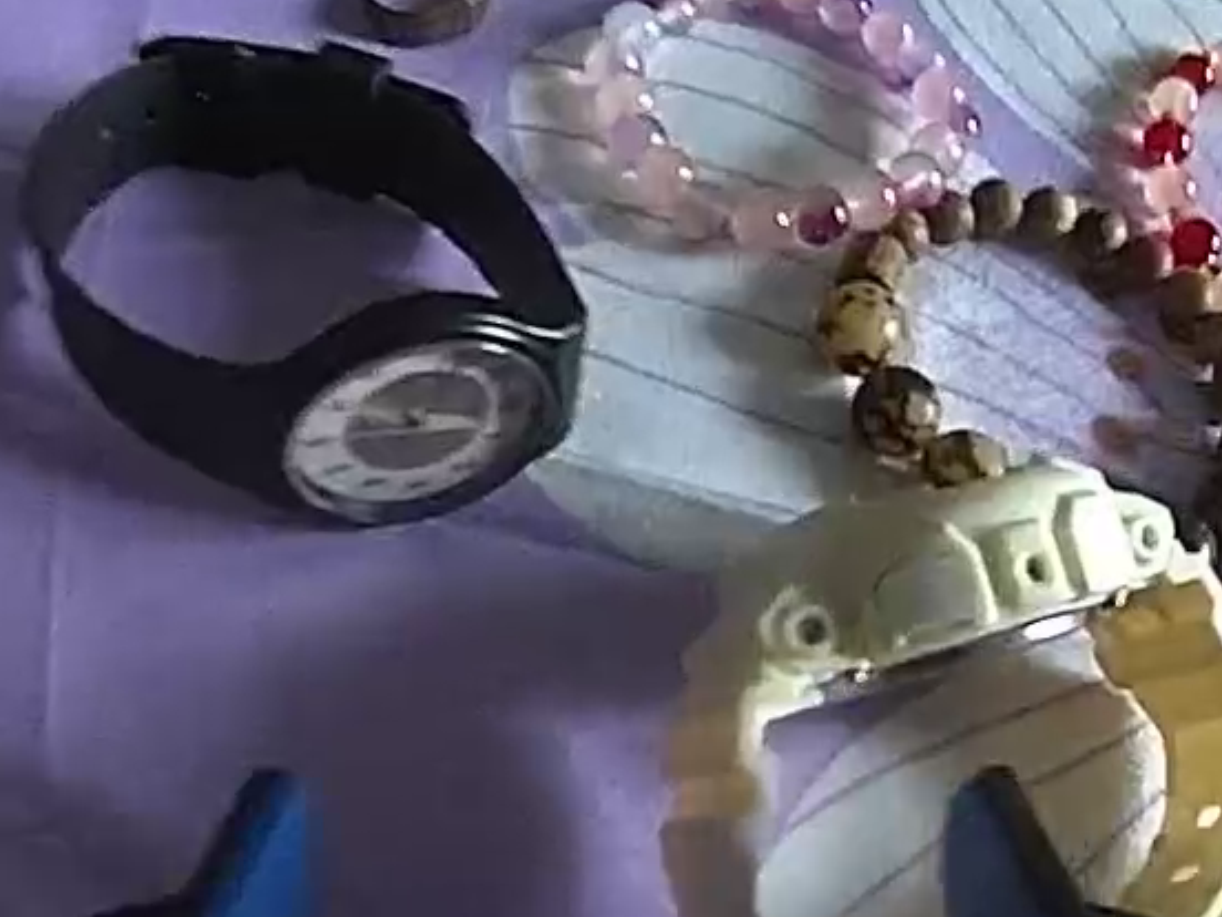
Input: Held up as a printed transparency and seen from its printed side, which side of the black watch at (x=408, y=406) would the cream watch at (x=888, y=585) be on, left or right?
Output: Right.
Input: Would it be wrong to say the cream watch at (x=888, y=585) is in the right half of the picture?
Output: No.
Input: To crop the cream watch at (x=888, y=585) out of the photo while keeping the black watch at (x=408, y=406), which edge should you trim from: top or bottom?
Output: Bottom.
Input: I want a half-size crop that includes the black watch at (x=408, y=406). Which half do I discard, right or left?
Output: Right.
